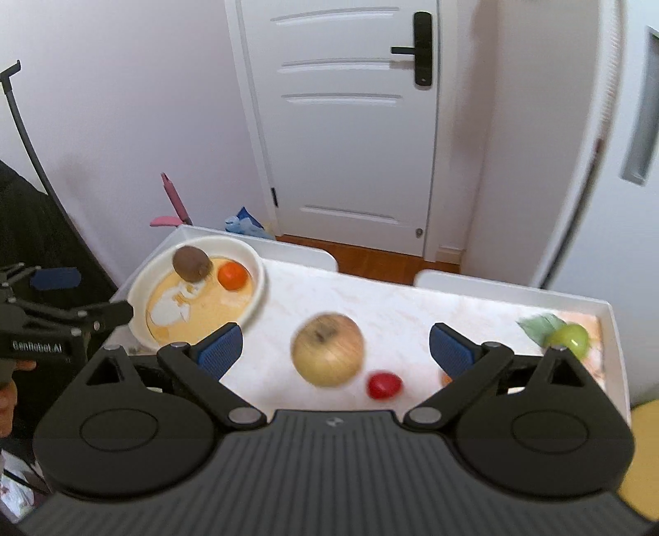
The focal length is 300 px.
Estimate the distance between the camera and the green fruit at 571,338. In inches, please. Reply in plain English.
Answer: The range from the camera to the green fruit at 571,338 is 9.7 inches.
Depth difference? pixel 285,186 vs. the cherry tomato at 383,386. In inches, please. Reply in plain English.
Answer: How much farther pixel 285,186 is than the cherry tomato at 383,386 from the camera: 47.6 inches.
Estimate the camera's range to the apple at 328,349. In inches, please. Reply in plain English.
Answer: The estimated depth of the apple at 328,349 from the camera is 10.5 inches.
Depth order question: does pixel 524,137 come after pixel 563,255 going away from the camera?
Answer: yes
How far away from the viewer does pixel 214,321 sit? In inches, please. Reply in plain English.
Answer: Relative to the camera, pixel 214,321 sits at a depth of 14.2 inches.
